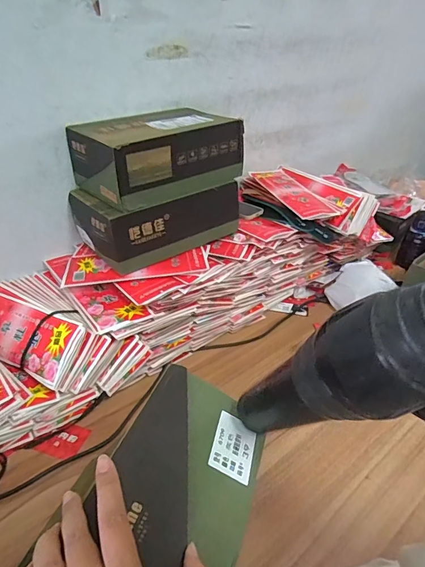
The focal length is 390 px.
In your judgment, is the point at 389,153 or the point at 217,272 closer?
the point at 217,272

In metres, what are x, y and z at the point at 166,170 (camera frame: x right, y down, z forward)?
(-0.088, -0.217, 0.756)

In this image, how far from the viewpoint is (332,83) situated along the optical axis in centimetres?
129.3

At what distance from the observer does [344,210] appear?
1.096 m

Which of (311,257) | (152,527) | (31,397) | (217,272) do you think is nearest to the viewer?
(152,527)

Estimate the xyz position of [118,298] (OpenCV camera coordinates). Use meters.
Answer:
(-0.195, 0.031, 0.809)

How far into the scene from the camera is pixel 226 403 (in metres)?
0.434

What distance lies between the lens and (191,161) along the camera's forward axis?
0.790 m

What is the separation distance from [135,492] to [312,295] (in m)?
0.890

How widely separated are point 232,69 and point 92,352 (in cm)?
78.0

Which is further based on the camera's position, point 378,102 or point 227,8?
point 378,102

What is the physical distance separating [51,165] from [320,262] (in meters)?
0.749

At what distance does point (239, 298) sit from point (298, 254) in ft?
0.681

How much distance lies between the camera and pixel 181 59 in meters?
0.898

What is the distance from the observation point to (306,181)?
119.5 centimetres

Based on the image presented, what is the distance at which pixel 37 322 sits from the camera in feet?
2.441

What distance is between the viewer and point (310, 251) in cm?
106.6

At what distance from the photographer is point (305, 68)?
3.864 ft

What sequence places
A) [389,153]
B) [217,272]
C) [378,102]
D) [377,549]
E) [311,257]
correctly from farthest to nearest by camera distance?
[389,153] > [378,102] > [311,257] > [217,272] > [377,549]

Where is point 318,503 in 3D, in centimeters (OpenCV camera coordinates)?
(17.7, 36.6, 65.2)

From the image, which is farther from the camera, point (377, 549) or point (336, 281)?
point (336, 281)

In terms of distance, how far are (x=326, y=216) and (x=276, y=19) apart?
1.748ft

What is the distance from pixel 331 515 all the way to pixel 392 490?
0.122 meters
